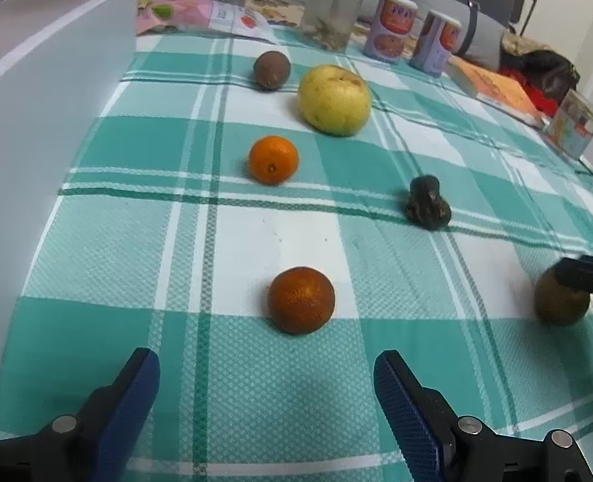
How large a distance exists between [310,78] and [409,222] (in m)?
0.15

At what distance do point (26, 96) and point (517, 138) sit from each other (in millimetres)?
615

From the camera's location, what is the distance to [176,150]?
0.778ft

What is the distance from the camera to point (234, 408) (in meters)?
0.13

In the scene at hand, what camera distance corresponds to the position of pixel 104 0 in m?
0.20

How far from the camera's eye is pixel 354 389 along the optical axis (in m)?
0.15

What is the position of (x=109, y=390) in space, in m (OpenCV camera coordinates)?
(-0.050, 0.040, 0.078)

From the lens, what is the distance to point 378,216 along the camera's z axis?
0.24 metres

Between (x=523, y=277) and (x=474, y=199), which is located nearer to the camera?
(x=523, y=277)

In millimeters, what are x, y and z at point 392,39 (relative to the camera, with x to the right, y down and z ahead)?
(162, -329, 485)

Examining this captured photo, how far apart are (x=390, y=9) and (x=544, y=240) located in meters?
0.41

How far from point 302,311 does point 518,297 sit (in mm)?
182

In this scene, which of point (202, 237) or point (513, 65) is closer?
point (202, 237)

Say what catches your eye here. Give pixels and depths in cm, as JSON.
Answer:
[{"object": "green-and-white checked tablecloth", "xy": [325, 396], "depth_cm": 14.7}, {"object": "big yellow fruit", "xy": [333, 98], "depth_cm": 27.0}, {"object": "dark shrivelled fruit", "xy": [426, 202], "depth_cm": 22.8}, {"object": "dark orange", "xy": [301, 299], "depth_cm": 15.2}, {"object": "brown round fruit", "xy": [270, 69], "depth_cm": 31.5}]

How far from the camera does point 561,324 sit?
0.21 metres

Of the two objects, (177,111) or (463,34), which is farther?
(463,34)

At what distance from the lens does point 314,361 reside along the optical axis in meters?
0.16

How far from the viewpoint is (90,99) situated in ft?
0.73
